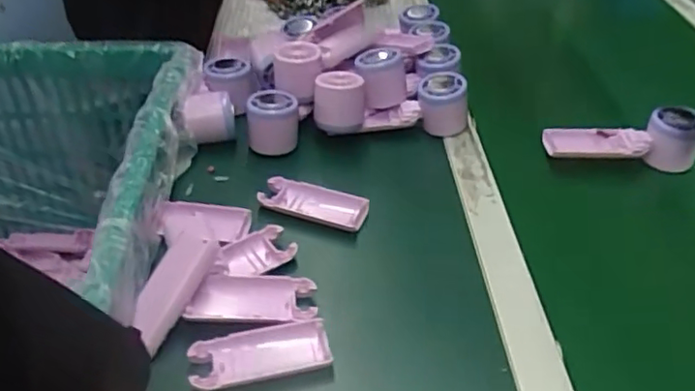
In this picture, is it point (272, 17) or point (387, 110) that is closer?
point (387, 110)

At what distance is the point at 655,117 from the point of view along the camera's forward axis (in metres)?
0.668

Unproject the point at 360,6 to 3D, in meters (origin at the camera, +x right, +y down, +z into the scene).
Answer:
(0.017, -0.242, 0.787)

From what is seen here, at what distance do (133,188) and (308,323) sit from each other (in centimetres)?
19.2

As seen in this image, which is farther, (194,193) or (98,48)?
(98,48)

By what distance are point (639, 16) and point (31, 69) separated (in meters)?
0.901

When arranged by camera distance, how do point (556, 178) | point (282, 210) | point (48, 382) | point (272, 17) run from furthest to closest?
point (272, 17) > point (556, 178) > point (282, 210) > point (48, 382)

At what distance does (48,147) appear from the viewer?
836 millimetres

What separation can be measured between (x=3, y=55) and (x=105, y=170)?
18.8 cm

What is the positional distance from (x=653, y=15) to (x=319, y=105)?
0.632 metres

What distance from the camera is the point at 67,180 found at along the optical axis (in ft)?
2.839

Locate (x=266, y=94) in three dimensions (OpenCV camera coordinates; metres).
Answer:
(-0.088, -0.110, 0.671)

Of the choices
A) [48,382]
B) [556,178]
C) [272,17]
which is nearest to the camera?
[48,382]

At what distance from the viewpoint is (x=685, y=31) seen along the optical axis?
929mm

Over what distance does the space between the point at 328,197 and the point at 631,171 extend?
1.111 feet

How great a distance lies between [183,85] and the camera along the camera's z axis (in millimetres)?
681

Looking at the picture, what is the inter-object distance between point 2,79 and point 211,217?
396mm

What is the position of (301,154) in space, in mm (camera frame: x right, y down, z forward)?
(-50, -45, 675)

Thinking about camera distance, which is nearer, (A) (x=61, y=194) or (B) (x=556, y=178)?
(B) (x=556, y=178)

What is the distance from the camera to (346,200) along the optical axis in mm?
611

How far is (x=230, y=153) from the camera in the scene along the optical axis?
2.285ft

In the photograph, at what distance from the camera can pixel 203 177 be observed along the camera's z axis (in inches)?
25.74

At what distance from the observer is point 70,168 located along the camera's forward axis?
853 millimetres
